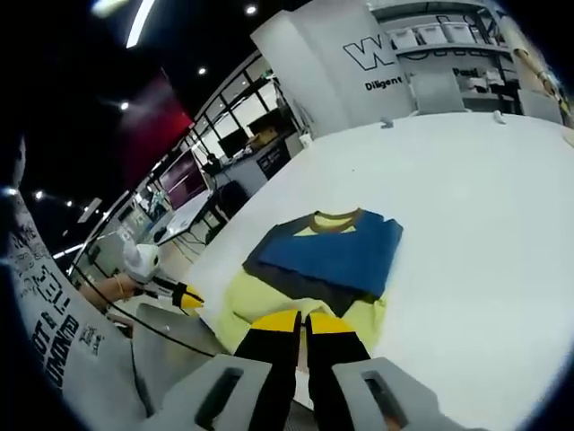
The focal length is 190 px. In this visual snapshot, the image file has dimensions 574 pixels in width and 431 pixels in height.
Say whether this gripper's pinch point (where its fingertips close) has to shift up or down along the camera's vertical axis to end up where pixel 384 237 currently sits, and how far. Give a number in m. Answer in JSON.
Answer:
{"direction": "up", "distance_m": 0.033}

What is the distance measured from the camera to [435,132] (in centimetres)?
53.2

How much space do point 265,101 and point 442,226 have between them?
4.087 meters

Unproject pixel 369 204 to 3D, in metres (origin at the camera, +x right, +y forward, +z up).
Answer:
(0.165, 0.420, 0.047)

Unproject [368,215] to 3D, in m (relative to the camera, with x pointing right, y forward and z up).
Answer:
(0.145, 0.376, 0.018)

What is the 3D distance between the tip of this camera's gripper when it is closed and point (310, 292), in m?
0.193

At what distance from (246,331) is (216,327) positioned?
0.095 meters

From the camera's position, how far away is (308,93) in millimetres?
2212

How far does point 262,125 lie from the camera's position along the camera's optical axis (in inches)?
136.73

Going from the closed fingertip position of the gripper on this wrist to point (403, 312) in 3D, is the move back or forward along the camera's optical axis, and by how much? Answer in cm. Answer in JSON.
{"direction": "forward", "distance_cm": 8.1}

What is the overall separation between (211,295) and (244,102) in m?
4.381

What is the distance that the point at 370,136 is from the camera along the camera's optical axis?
0.774m

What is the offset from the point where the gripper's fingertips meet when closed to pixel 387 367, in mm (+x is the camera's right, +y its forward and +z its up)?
(20, -81, 5)

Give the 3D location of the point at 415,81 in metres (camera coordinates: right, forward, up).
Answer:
(1.058, 1.088, 1.293)

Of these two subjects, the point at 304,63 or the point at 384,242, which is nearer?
the point at 384,242

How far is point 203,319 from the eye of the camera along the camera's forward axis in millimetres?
382

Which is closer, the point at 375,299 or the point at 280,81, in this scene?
the point at 375,299

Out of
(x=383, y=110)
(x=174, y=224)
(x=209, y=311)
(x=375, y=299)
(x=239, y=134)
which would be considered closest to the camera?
(x=375, y=299)

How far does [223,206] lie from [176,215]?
1973 mm

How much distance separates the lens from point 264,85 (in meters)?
3.053

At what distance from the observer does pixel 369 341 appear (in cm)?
20.1

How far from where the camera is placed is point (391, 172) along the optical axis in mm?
474

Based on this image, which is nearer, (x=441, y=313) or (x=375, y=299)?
(x=441, y=313)

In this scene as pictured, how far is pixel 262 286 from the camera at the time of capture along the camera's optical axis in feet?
1.241

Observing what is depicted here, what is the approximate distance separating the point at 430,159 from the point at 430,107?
1367mm

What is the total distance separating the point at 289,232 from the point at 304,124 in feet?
8.127

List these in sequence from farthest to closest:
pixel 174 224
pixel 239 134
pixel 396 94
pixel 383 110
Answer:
pixel 239 134
pixel 383 110
pixel 396 94
pixel 174 224
